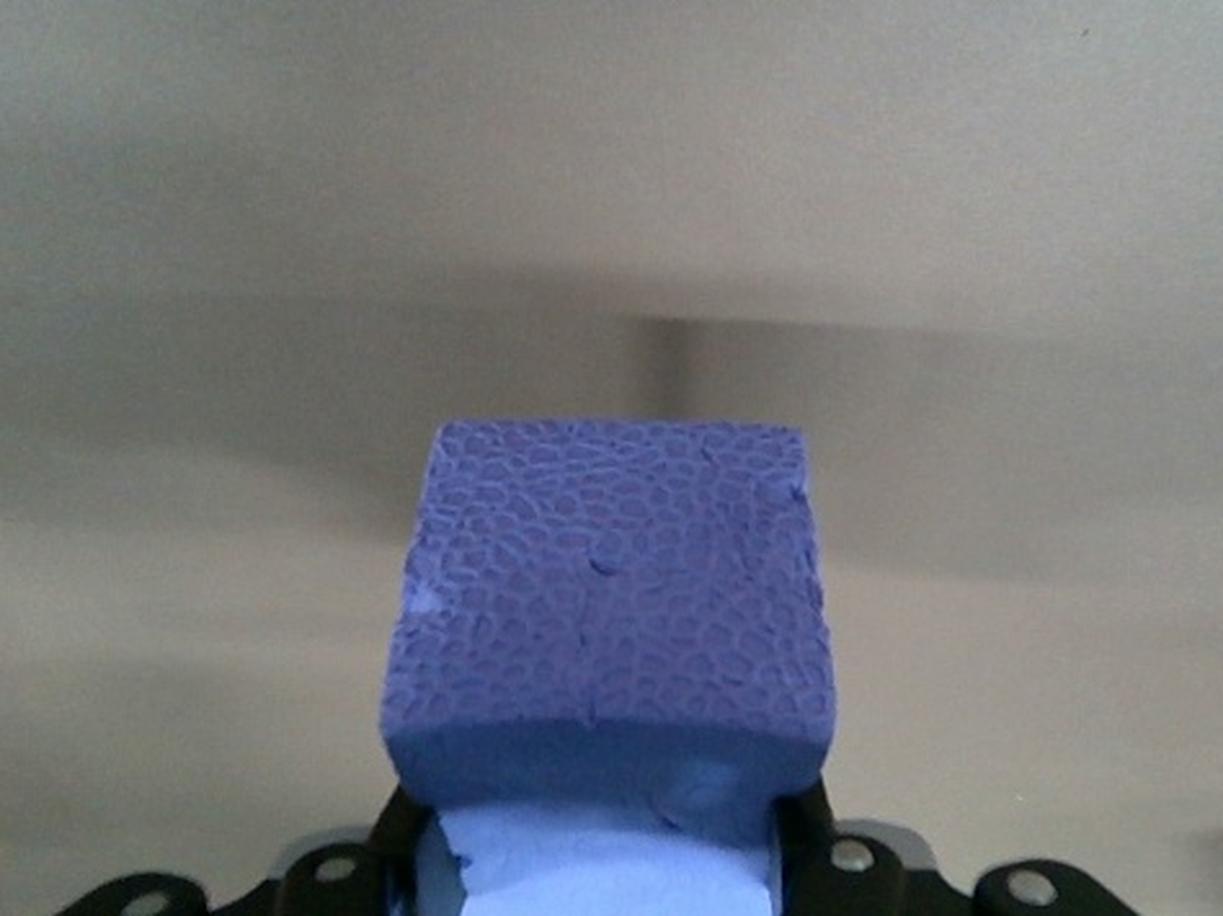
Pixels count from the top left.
Along the camera's viewing axis, the purple block at (612, 633) is 129 mm out.
To grasp the purple block at (612, 633), the gripper must open about 56 mm.
